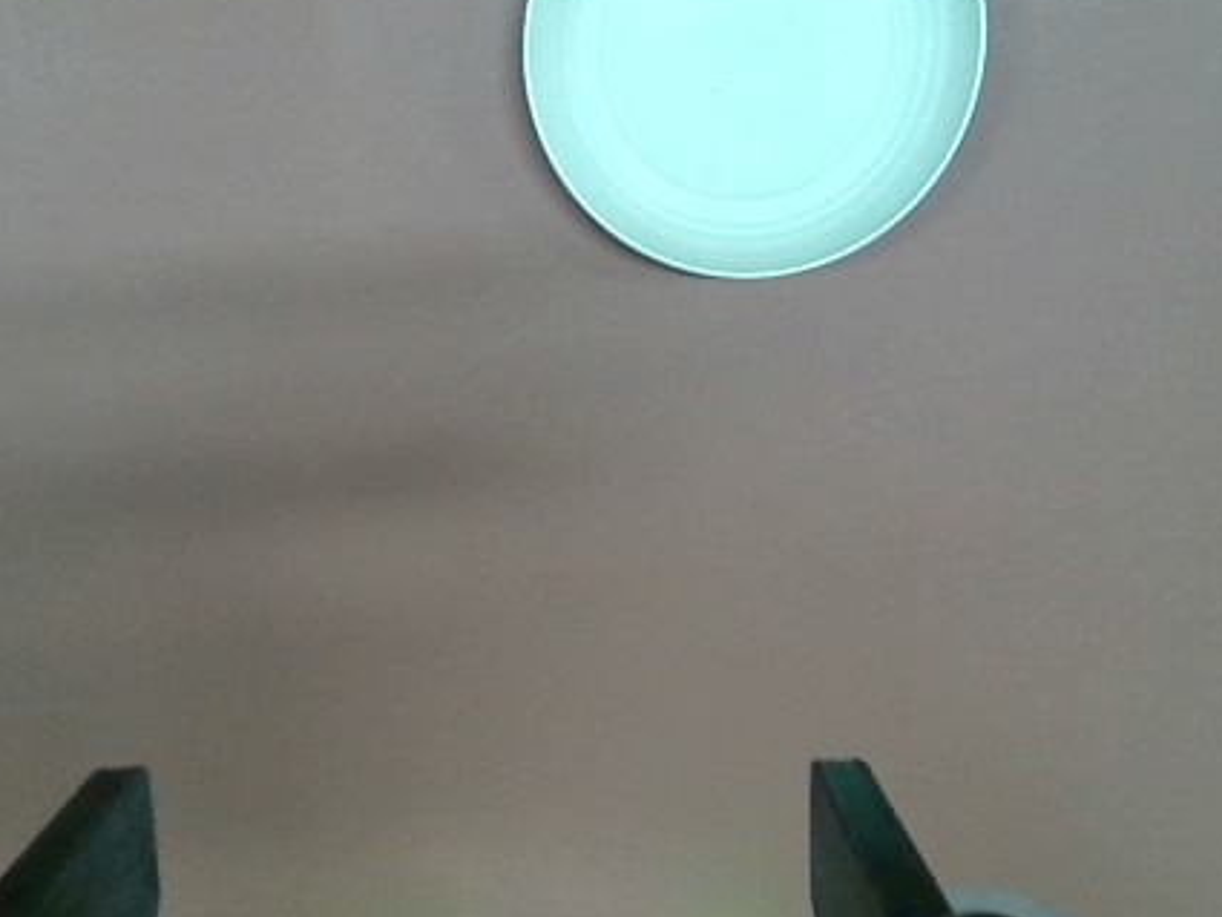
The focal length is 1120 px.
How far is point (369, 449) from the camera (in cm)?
62.0
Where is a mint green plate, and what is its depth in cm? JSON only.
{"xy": [757, 10], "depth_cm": 55.3}
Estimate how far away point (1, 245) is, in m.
0.596
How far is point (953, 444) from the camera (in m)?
0.611
